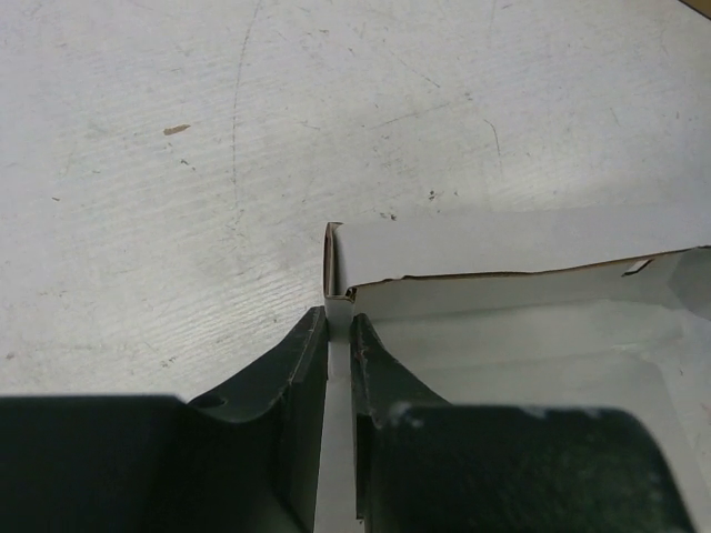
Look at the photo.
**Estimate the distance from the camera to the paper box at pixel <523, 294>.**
About 202 millimeters

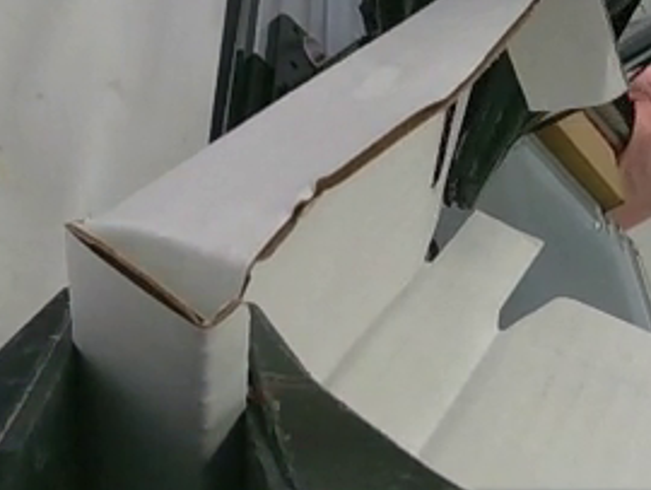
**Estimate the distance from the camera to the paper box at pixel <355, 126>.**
About 142 millimeters

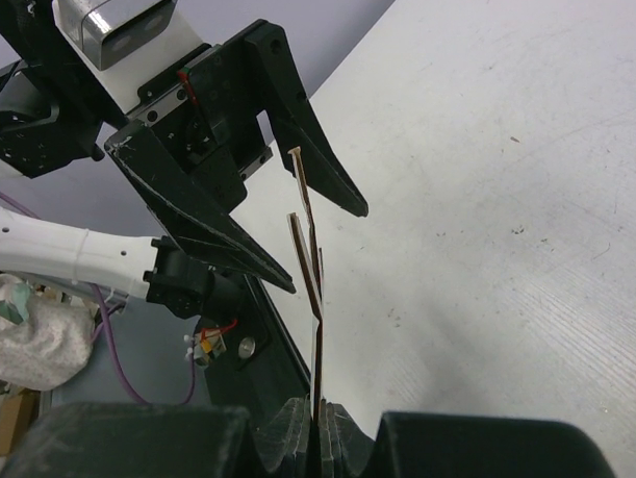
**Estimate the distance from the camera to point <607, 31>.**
About 402 millimeters

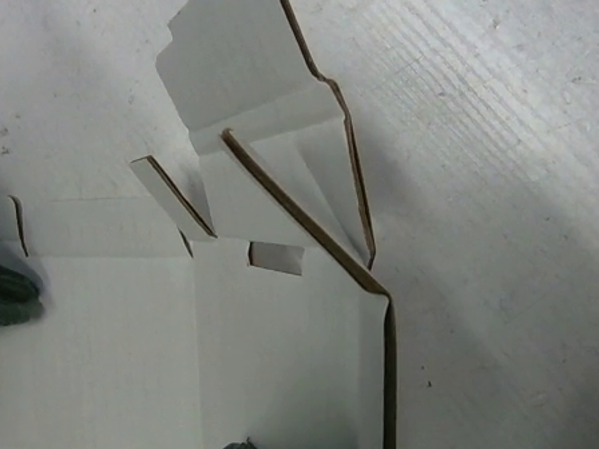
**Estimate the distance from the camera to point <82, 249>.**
About 195 millimeters

